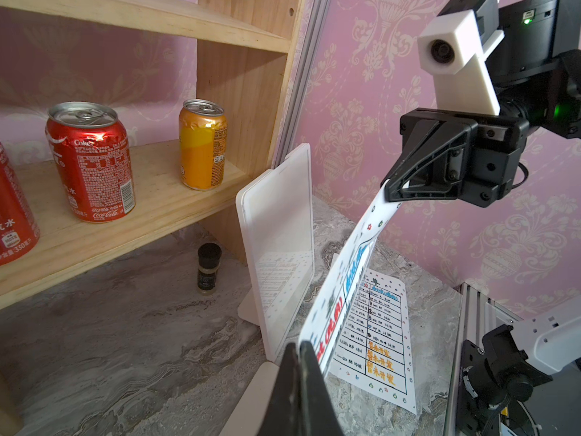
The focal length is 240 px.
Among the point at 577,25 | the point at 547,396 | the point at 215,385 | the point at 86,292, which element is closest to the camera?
the point at 577,25

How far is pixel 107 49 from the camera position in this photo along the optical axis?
1.288ft

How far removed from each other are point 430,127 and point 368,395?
1.433 ft

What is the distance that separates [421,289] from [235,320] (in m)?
0.506

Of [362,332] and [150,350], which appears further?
[362,332]

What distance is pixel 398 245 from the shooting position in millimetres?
824

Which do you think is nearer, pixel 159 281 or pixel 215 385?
pixel 215 385

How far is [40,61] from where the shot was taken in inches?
13.53

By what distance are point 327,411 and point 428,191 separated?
20.0 centimetres

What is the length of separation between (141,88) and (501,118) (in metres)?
0.540

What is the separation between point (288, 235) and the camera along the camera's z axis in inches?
16.56

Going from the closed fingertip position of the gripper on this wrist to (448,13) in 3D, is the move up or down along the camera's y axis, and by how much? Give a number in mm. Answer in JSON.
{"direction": "up", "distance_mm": 185}

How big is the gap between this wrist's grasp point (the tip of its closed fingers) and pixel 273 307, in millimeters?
319

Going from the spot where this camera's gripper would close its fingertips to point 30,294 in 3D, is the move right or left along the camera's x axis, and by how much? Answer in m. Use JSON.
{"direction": "left", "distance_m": 0.246}

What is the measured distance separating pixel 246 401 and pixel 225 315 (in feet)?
0.474

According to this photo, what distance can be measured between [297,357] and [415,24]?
2.550ft

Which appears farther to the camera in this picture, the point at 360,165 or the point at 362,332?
the point at 360,165

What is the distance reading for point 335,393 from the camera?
42.7 centimetres

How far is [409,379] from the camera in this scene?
47.6 centimetres

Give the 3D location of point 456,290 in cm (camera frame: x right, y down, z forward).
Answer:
(51.5, 21.1, 73.9)

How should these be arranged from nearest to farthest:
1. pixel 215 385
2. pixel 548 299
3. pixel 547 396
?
pixel 215 385
pixel 547 396
pixel 548 299

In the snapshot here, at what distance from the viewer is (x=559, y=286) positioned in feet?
1.990

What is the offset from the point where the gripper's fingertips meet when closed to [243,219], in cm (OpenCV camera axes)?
(-6.0, -4.7, 20.0)

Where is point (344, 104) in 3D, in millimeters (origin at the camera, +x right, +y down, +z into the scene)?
(171, -338, 767)

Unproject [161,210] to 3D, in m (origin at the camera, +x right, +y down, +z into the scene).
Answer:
(-0.176, -0.010, 0.342)

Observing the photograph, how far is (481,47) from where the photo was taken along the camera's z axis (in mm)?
165

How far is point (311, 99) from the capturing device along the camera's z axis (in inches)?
32.52
